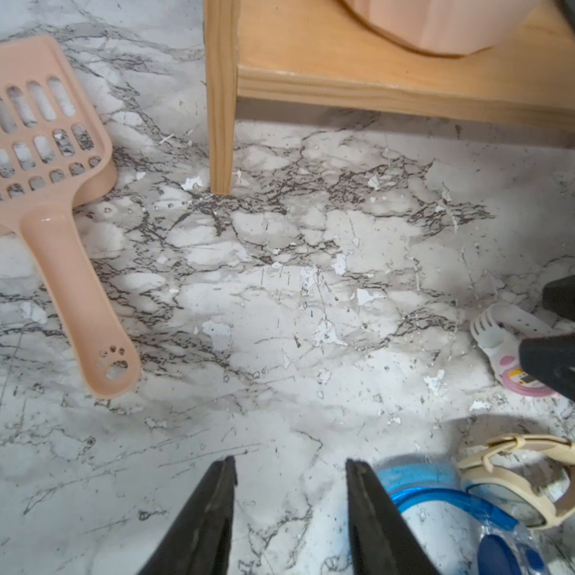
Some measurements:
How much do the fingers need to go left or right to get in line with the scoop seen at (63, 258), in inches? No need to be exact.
left 4 inches
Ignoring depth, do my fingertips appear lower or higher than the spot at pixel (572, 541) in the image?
higher
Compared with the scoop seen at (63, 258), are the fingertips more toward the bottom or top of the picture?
bottom
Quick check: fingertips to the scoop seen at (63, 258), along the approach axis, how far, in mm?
around 84 millimeters
